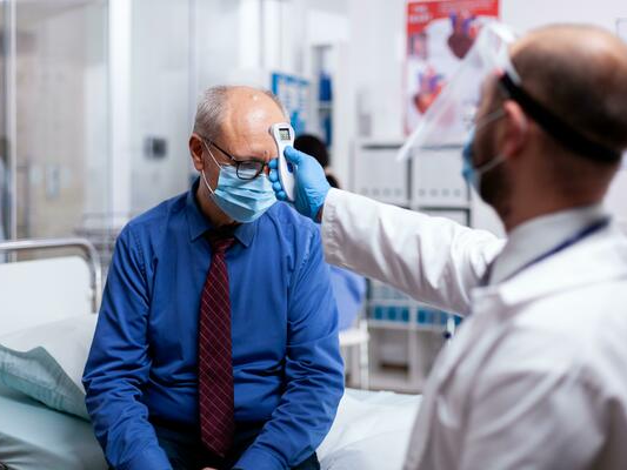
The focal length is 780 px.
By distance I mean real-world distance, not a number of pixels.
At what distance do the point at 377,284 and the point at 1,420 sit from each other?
114 inches

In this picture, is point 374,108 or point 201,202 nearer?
point 201,202

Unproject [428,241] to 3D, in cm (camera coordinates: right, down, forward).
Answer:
(22, 1, 152)

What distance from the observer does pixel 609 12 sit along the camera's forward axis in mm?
3776

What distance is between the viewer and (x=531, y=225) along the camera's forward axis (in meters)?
1.02

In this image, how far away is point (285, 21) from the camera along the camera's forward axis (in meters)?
5.51

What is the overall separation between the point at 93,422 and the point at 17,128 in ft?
8.91

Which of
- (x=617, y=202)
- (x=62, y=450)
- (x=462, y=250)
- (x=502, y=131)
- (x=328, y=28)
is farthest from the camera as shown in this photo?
(x=328, y=28)

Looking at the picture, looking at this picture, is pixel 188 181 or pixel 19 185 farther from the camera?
pixel 188 181

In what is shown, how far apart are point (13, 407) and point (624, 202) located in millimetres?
3088

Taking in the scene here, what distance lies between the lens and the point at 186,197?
183 cm

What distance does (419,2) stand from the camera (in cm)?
459

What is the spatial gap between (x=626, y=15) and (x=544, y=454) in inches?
131

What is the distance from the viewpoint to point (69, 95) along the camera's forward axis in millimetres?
4371

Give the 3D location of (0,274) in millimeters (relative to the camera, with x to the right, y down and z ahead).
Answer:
(-976, 123, 2419)

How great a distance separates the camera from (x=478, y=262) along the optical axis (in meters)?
1.48

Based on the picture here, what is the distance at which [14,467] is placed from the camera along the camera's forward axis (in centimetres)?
182

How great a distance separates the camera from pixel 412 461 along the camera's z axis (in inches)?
40.9

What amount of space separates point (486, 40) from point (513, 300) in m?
0.40

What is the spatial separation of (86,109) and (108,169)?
0.37 meters

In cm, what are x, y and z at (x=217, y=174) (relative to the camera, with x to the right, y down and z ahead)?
(-22, -14, 177)

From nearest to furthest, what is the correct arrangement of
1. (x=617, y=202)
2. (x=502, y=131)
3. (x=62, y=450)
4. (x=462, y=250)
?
(x=502, y=131) → (x=462, y=250) → (x=62, y=450) → (x=617, y=202)

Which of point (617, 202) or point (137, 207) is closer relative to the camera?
point (617, 202)
